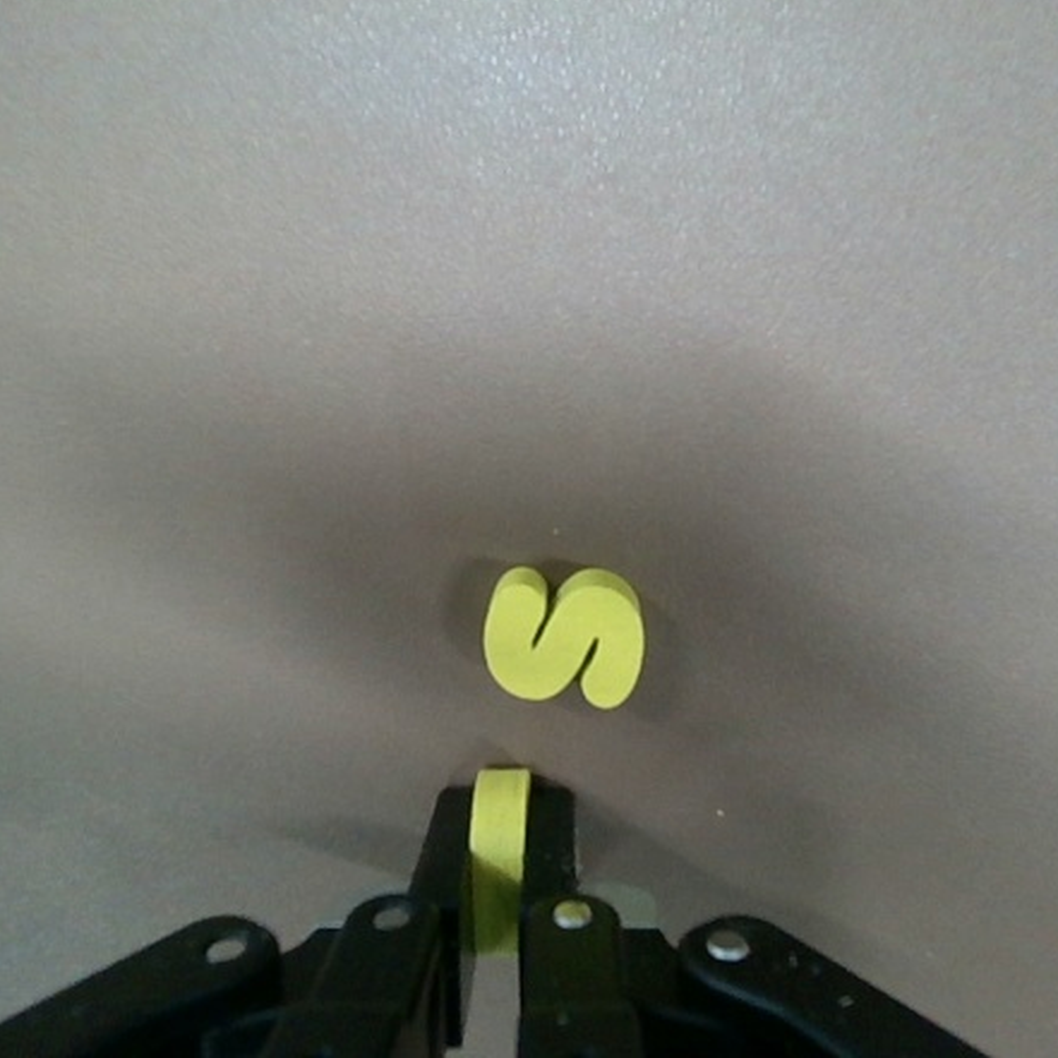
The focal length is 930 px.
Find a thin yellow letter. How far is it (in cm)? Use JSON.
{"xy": [500, 852], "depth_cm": 14.1}
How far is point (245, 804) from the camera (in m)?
0.16
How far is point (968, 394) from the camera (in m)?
0.14
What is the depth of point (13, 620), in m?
0.15
